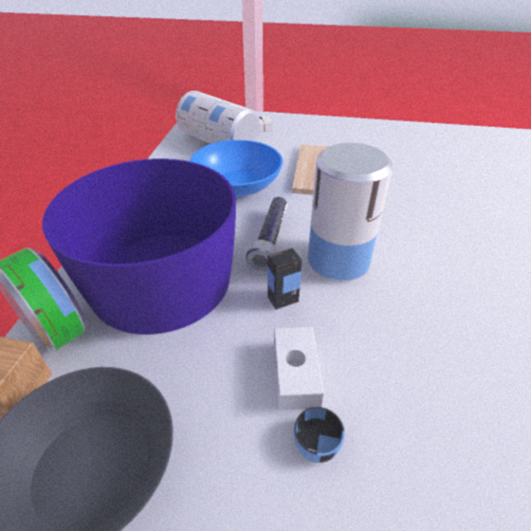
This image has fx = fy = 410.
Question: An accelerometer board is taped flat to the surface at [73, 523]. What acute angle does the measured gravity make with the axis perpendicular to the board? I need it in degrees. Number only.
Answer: 0

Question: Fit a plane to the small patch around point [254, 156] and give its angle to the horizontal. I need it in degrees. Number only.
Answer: 53

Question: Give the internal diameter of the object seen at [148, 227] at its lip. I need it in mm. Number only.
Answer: 157

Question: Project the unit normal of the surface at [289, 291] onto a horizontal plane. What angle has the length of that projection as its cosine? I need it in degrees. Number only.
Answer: 0

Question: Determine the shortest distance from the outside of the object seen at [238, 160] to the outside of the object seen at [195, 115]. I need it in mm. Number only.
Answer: 5

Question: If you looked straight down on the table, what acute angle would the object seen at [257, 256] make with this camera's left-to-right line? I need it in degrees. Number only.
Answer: 78

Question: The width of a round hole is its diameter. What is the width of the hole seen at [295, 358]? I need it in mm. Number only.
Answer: 16

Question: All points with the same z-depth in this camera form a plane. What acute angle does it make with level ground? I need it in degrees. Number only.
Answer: 48

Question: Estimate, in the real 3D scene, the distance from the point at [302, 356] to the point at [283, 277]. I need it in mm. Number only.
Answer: 72

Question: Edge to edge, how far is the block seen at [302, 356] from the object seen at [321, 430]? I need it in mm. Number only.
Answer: 7

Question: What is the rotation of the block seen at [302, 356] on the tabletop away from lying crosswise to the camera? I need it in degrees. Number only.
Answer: 87

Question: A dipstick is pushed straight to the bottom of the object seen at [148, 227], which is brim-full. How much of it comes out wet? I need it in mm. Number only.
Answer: 90

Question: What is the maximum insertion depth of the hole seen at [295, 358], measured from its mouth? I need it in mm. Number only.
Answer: 14

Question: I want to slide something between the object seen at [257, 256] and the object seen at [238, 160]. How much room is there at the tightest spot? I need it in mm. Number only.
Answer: 23

